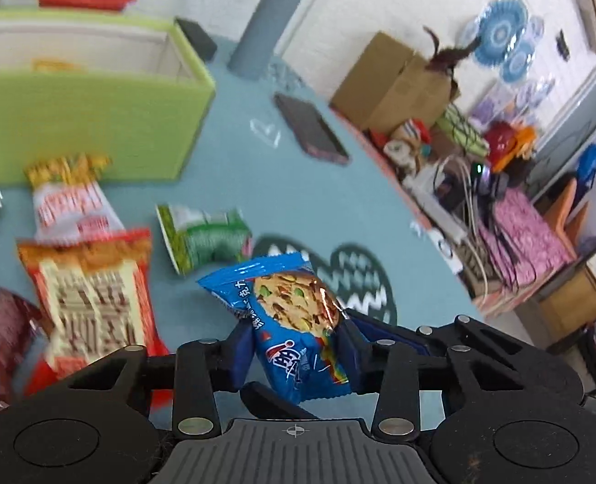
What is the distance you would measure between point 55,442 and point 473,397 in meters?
0.091

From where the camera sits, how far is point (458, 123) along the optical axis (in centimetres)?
95.0

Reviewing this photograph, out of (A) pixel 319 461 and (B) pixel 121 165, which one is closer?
(A) pixel 319 461

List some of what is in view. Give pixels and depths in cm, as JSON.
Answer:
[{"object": "red-white pack", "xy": [69, 199], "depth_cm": 16.7}, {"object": "green pack", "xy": [206, 235], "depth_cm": 21.0}, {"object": "grey bottle", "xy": [266, 25], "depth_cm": 45.4}, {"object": "blue cookie packet", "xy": [293, 327], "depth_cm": 13.8}, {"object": "red-orange pack", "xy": [97, 299], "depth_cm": 14.2}, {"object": "black phone", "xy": [311, 128], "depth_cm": 46.6}]

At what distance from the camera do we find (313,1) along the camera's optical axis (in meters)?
0.635

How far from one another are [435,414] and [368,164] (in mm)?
369

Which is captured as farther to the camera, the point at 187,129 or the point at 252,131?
the point at 252,131

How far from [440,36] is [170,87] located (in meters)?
0.975

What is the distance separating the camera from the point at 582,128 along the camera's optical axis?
179.5 cm

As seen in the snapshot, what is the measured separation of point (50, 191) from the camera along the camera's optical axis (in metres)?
0.161

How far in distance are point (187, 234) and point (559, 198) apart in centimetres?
298.0

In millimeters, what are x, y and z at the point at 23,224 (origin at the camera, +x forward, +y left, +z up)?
(172, 182, 13)

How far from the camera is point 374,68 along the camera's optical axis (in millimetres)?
781

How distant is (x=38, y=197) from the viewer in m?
0.158

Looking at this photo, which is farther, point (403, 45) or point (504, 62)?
point (504, 62)

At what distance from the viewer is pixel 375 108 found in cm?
79.1

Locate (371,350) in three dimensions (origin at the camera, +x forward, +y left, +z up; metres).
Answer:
(0.107, -0.024, -0.036)

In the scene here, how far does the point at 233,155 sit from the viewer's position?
33.9 centimetres
